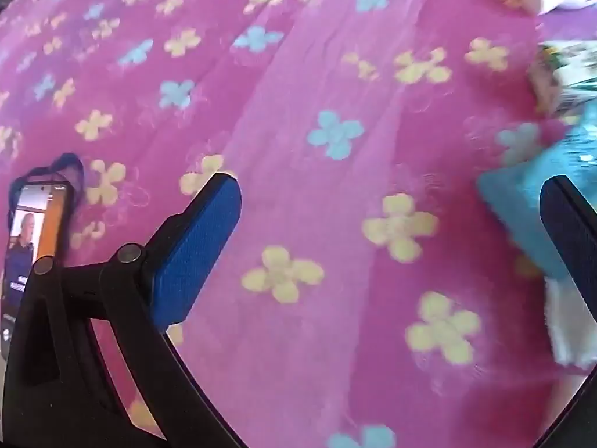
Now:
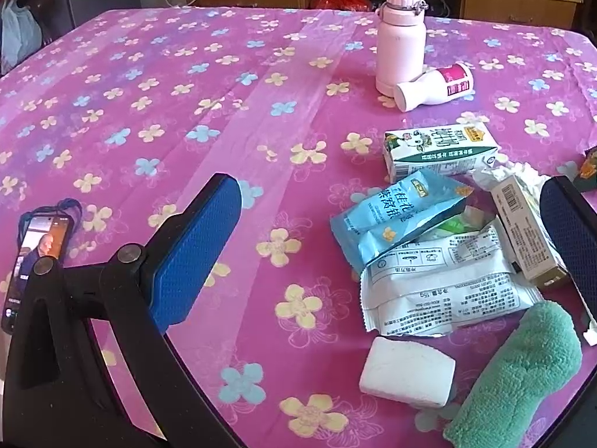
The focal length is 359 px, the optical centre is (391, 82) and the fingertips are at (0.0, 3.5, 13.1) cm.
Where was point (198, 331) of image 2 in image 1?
[283, 381]
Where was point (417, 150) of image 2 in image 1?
[590, 73]
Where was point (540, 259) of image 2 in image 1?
out of view
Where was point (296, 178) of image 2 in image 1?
[412, 106]
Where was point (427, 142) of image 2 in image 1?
out of view
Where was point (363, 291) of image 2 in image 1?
[552, 302]
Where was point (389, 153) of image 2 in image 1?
[548, 74]
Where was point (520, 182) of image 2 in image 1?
out of view
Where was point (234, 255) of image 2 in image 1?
[327, 245]
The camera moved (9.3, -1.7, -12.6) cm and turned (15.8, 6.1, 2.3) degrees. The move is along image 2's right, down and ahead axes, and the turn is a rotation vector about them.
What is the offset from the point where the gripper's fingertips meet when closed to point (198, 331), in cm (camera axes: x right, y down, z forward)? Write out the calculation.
In image 1: (283, 381)
Lens distortion: significant, but it mostly cancels in the depth
Corrected for the turn = (283, 381) rotated by (-15.8, -6.1, -2.3) degrees = (210, 638)
Disparity in y = 638 - 331 = 307 px
Pixels from centre = 638 - 82 = 556 px
Depth = (focal length * move down - pixels from centre * move ahead) / disparity = (359 * (-1.7) - 556 * (-12.6)) / 307 = (-610.3 - (-7005.6)) / 307 = 6395.3 / 307 = 20.8 cm
Right of the camera: about -15.7 cm
Down from the camera: about 20.4 cm
From the fingertips = (right, down, depth) - fingertips = (-15.7, 20.4, 20.8) - (0.0, 3.5, 13.1) = (-15.7, 16.9, 7.7) cm
Between the fingers? no
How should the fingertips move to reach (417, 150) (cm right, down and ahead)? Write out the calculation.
In image 1: (590, 73)
Lens distortion: too large to triangulate
Estimated depth: about 36.4 cm
Right of the camera = (x - centre x) * depth / focal length = (417 - 391) * 36.4 / 359 = 2.6 cm
Down from the camera = (y - centre y) * depth / focal length = (150 - 82) * 36.4 / 359 = 6.9 cm
From the fingertips = (right, down, depth) - fingertips = (2.6, 6.9, 36.4) - (0.0, 3.5, 13.1) = (2.6, 3.4, 23.3) cm
Between the fingers? no
